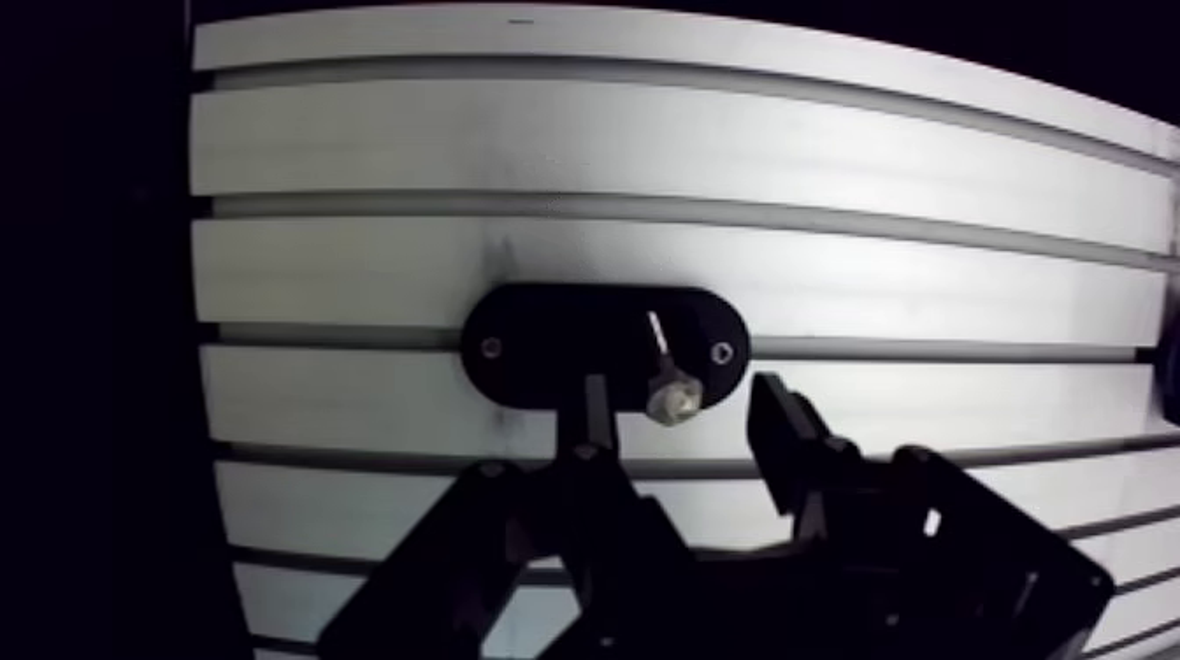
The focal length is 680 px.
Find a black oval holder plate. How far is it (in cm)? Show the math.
Pixel: (550, 332)
Edges: (460, 347), (748, 347)
Span in the image = 748 - 460 = 288 px
True span ≈ 10.2 cm
Distance = focal length · true span / span in the image = 680 · 10.2 / 288 = 24.1 cm
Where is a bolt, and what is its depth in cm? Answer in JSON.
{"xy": [489, 346], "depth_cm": 23.3}
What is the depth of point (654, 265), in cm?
24.1
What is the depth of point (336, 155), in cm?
22.9
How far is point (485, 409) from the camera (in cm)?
25.0
